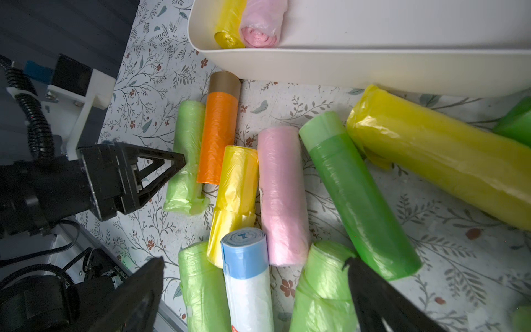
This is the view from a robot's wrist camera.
Which is positioned farther from the gripper's fingertips, the green roll at (382, 244) or the yellow roll at (474, 163)? Return JSON.
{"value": "yellow roll"}
which way from the gripper is the pink roll at (283, 194) in the image, left or right? Return JSON.
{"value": "right"}
Quick check: if the gripper pushes 42 mm straight ahead, do the fingertips stop short of the pink roll at (283, 194)? Return JSON.
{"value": true}
Which way, up or down in the image, would the green roll at (382, 244) have to slide to end up at the pink roll at (283, 194)? Return JSON.
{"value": "up"}
